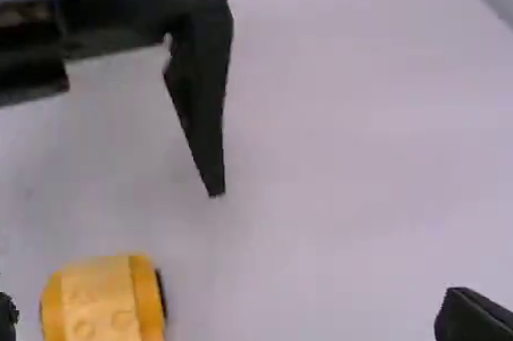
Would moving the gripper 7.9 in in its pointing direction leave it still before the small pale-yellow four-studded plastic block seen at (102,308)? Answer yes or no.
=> No
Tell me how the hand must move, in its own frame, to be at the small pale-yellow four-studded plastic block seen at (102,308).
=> Left by 5.8 cm; down by 8.0 cm; forward by 8.1 cm
